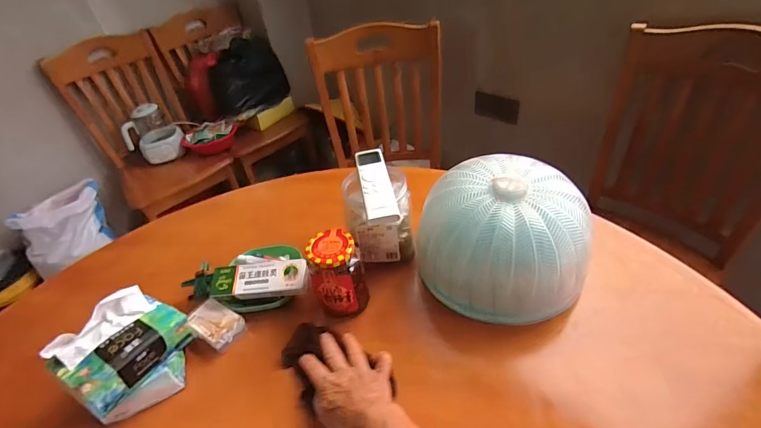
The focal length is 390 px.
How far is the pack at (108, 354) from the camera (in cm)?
50.5
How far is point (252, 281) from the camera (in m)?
0.58
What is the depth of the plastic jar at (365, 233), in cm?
61.8
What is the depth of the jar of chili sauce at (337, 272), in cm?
55.7
